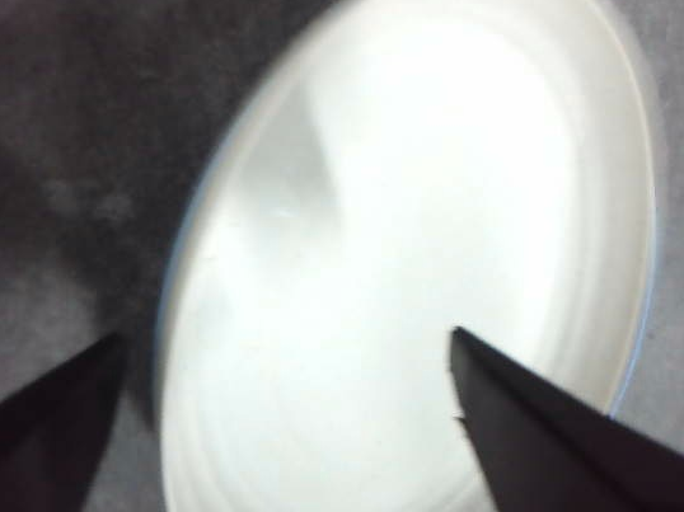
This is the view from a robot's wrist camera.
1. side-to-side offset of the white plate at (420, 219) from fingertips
Roughly 4 cm to the right for the white plate at (420, 219).
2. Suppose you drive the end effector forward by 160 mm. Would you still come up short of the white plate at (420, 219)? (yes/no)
no
